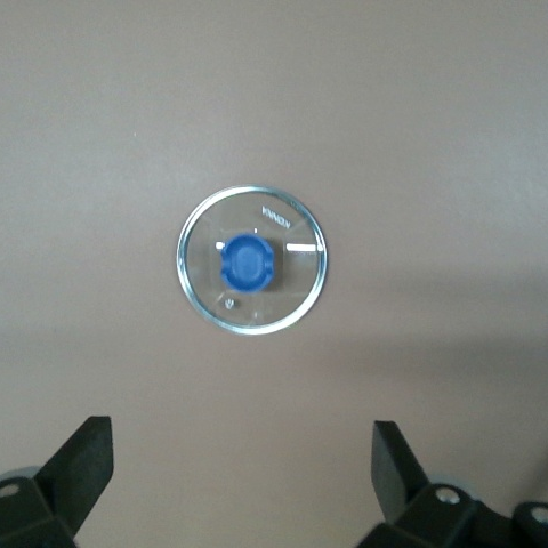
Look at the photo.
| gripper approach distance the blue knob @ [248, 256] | 306 millimeters |
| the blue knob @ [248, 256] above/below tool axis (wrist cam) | up 59 millimeters |
